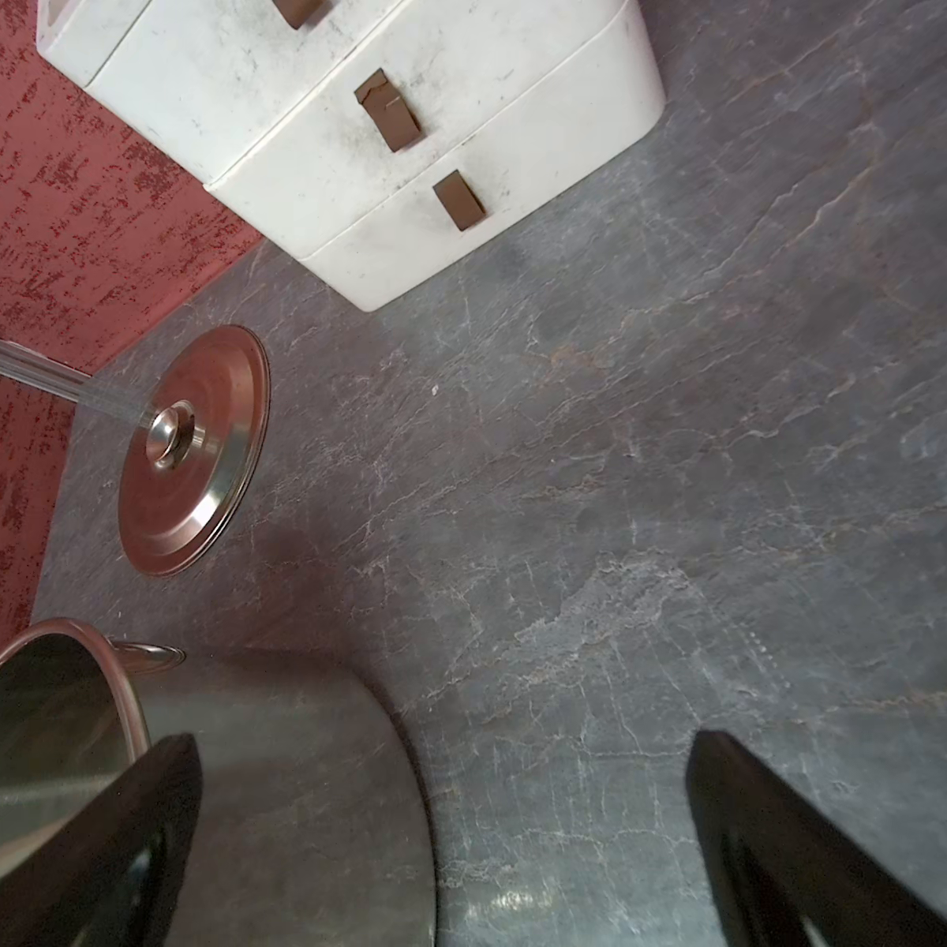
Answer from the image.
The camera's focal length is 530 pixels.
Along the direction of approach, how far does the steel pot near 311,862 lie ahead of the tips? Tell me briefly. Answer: 6.6 centimeters more.
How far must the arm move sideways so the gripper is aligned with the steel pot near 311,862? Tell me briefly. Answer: Close to 5.3 centimeters to the left.
